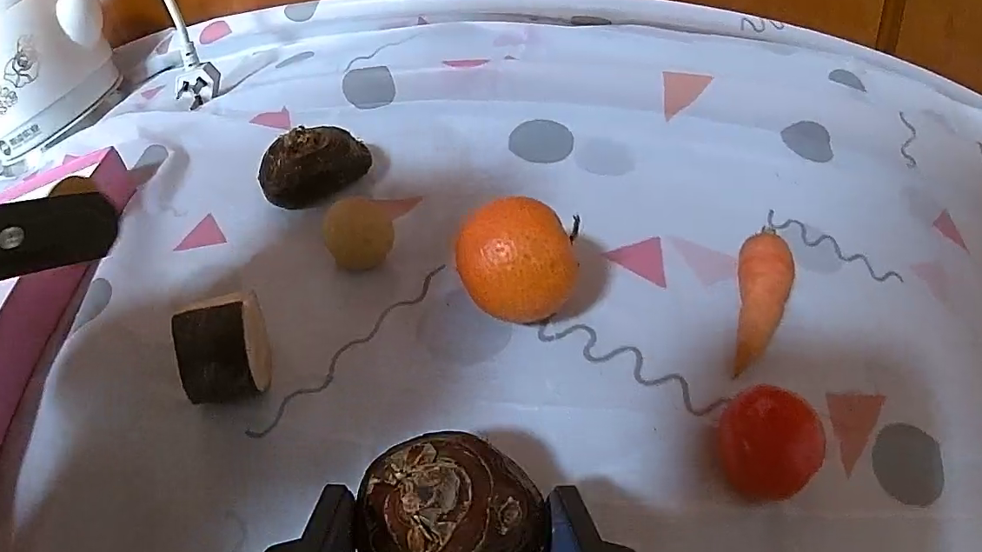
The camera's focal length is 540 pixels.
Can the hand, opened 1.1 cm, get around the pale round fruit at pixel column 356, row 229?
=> no
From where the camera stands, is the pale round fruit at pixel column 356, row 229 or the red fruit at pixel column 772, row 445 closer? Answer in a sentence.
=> The red fruit sits closer.
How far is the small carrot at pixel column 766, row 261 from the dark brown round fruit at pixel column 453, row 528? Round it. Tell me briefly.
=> Approximately 14 cm.
